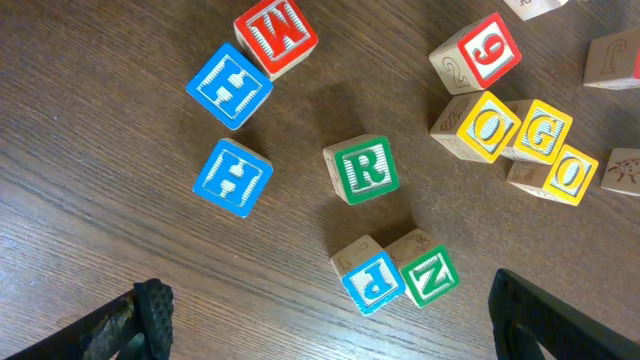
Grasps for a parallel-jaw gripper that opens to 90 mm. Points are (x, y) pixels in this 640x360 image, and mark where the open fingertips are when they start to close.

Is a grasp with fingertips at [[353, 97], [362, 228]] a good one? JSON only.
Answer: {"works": true}

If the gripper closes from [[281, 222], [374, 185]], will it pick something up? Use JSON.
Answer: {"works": false, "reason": "finger_hits_object"}

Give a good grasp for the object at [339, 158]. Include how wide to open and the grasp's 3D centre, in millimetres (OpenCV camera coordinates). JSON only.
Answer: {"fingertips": [[312, 181], [395, 151]], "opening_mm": 53, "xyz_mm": [20, -9, 194]}

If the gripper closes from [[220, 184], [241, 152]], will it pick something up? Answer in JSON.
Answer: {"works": false, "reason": "too_narrow"}

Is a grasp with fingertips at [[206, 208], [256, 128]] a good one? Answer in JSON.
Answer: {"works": true}

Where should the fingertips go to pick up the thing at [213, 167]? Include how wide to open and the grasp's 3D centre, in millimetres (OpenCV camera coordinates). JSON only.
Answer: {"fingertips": [[193, 148], [278, 194]], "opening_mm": 53, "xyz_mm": [-47, -5, 183]}

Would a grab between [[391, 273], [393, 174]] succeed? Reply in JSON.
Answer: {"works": false, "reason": "finger_hits_object"}

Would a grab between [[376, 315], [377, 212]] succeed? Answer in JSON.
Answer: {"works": true}

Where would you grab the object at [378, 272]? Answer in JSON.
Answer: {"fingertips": [[385, 219], [388, 307]]}

